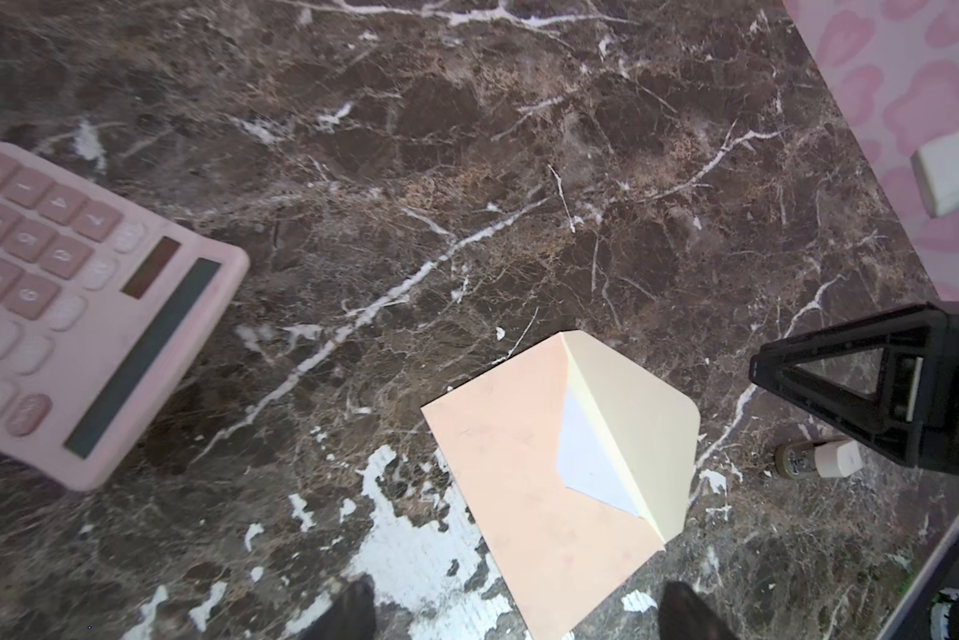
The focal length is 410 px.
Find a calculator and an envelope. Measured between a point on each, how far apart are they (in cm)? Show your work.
Calculator: pixel (86, 296), depth ≈ 19.6 cm
Envelope: pixel (565, 411), depth ≈ 29.0 cm
Gap in the image plane ≈ 24.7 cm
Depth gap = 29.0 - 19.6 = 9.4 cm
Straight-line distance = sqrt(gap in the image plane^2 + depth gap^2) = sqrt(24.7^2 + 9.4^2) = 26.4 cm
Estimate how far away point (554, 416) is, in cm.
28.6
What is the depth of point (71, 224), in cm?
20.1
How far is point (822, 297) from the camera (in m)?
0.409
